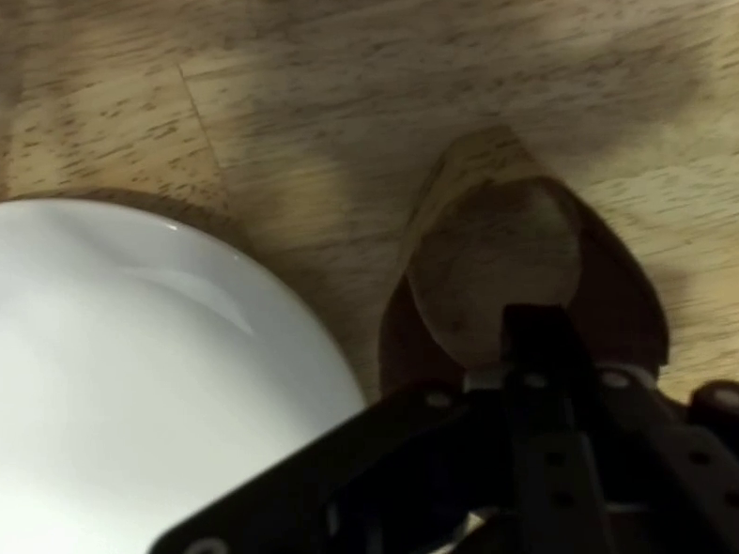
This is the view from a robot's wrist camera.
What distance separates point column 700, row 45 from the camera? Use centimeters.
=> 18.0 centimeters.
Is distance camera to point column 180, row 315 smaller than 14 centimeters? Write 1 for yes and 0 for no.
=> 0
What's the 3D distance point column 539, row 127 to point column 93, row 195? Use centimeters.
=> 13.5 centimeters.
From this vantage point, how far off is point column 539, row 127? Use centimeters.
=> 19.3 centimeters.
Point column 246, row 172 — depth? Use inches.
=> 8.1 inches.
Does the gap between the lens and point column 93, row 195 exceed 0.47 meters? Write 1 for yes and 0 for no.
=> 0
